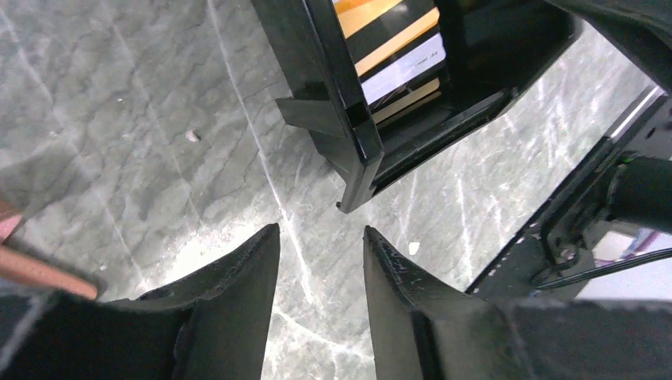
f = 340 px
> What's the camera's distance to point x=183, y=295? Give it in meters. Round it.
around 0.07 m
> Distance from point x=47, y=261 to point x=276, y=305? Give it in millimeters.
around 115 mm
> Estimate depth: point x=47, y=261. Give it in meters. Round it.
around 0.15 m
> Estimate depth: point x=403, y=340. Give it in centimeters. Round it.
around 7 cm
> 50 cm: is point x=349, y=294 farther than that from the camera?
no
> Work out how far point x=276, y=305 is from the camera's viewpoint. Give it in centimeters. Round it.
around 21 cm
